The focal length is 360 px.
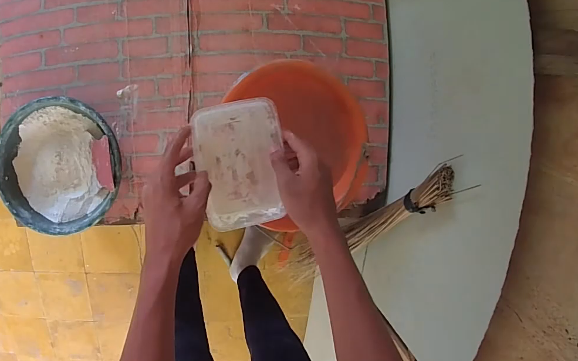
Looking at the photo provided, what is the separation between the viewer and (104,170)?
0.564 m

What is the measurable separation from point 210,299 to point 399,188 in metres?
0.765

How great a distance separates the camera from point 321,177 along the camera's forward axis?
46.3cm

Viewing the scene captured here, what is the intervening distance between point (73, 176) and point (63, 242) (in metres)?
0.561

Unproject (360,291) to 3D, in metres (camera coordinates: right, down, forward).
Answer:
(0.088, 0.127, 0.408)

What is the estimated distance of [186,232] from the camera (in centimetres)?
39.0

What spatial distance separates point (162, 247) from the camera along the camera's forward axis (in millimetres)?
373

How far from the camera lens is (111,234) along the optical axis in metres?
1.067

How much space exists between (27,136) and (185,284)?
0.505 meters

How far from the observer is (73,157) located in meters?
0.581

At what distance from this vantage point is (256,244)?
109.7 cm

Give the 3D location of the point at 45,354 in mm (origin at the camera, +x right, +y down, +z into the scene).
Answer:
(-931, 683, 1056)

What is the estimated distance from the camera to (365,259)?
87.8cm

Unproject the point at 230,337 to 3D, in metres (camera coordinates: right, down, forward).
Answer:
(-0.198, 0.575, 1.224)

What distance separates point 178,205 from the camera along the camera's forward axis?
0.397 metres
